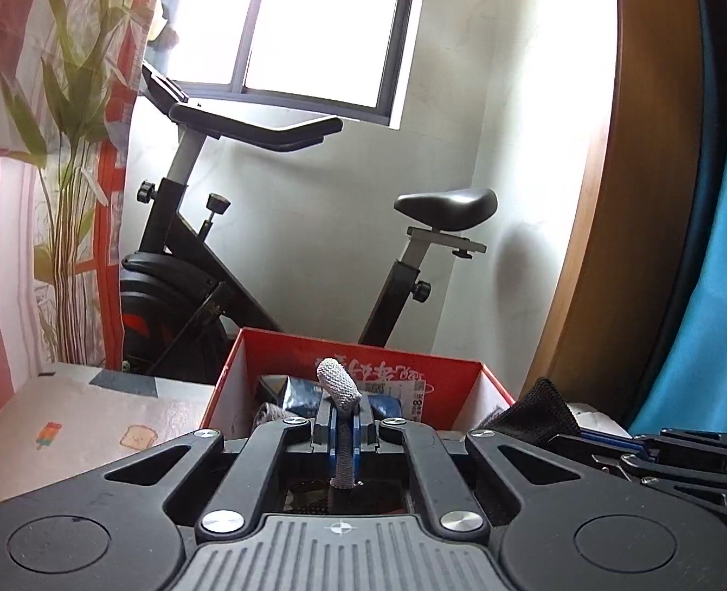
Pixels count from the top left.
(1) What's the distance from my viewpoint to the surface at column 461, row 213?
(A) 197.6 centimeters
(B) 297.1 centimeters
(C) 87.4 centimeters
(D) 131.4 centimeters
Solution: C
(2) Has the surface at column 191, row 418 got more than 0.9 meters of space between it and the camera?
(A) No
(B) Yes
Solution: A
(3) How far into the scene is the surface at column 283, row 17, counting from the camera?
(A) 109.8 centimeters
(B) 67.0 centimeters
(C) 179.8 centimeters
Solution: A
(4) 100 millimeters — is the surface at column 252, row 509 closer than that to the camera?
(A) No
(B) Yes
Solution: B
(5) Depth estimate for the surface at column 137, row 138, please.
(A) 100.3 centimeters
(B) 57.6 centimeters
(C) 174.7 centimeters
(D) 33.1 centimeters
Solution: A
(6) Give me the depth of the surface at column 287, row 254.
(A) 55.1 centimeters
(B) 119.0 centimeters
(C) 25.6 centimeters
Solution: B
